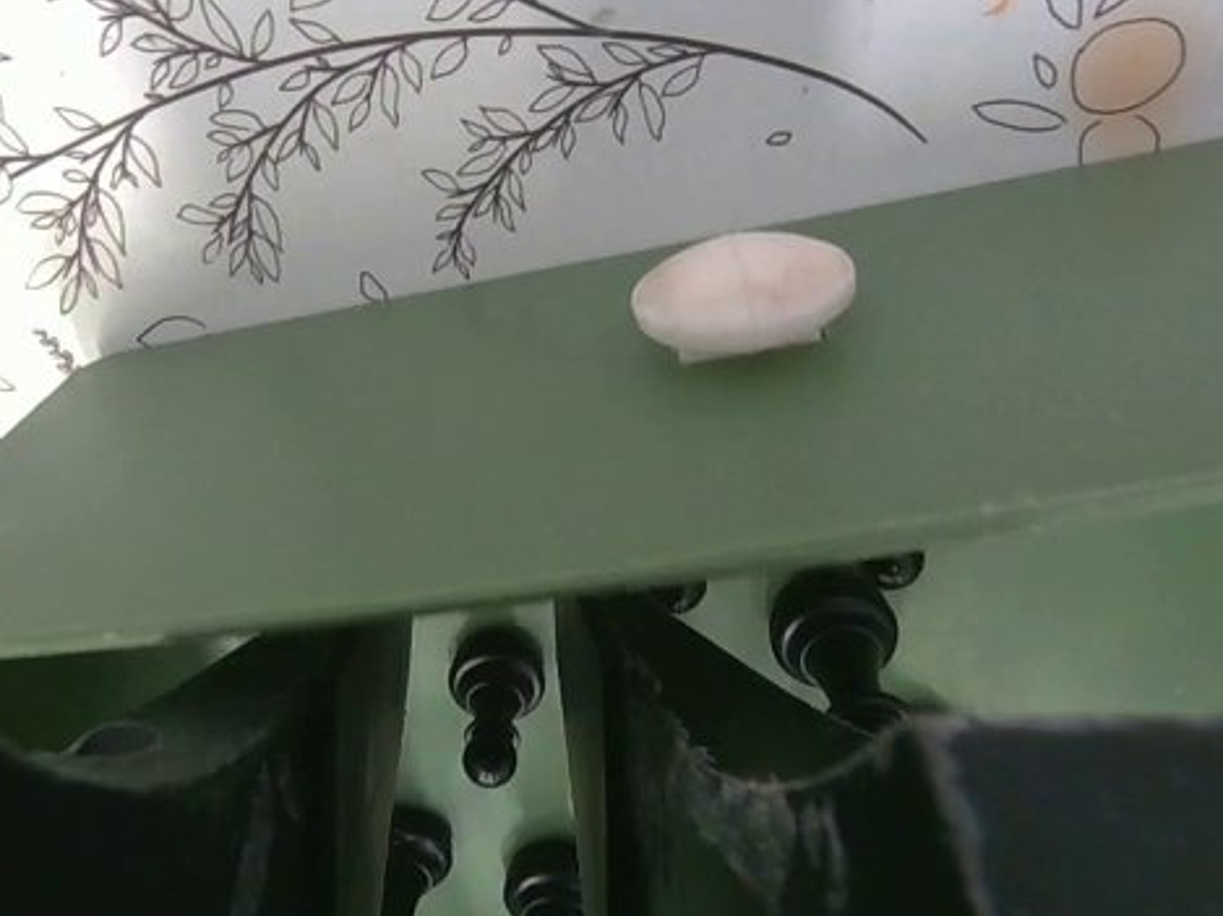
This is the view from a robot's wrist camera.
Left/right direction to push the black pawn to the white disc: right.
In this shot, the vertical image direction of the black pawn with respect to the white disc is down.
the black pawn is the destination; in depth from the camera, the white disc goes farther
